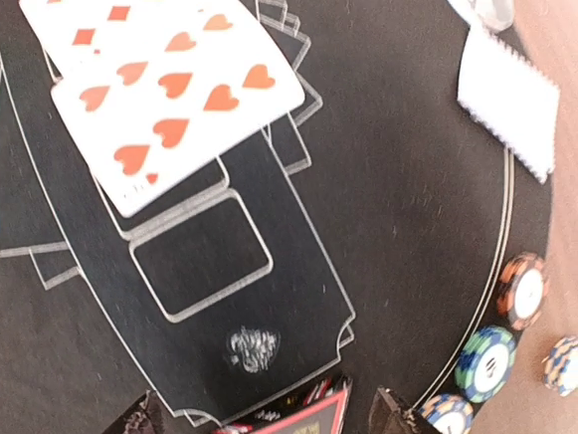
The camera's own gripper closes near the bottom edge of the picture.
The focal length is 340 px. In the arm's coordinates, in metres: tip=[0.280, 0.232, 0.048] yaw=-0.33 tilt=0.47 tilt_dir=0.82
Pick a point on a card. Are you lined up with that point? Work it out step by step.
Card: pixel (147, 120)
Going straight down, the gripper lands at: (251, 370)
Error right in the picture ~ -0.038 m
Error up in the picture ~ 0.096 m
Picture right, in the arm's axes = (cos(yaw), sin(yaw)) = (cos(-0.33), sin(-0.33)) = (0.946, -0.324)
Picture up, in the arm's axes = (-sin(yaw), cos(yaw)) = (0.324, 0.946)
Move = error right * picture right + error up * picture up = -0.038 * (0.946, -0.324) + 0.096 * (0.324, 0.946) = (-0.005, 0.103) m
Goal = tip + move = (0.280, 0.232) + (-0.005, 0.103) = (0.275, 0.335) m
Distance to move = sqrt((-0.005)**2 + 0.103**2) = 0.103 m
Lined up (within 0.02 m)? 0.103 >= 0.02, so no
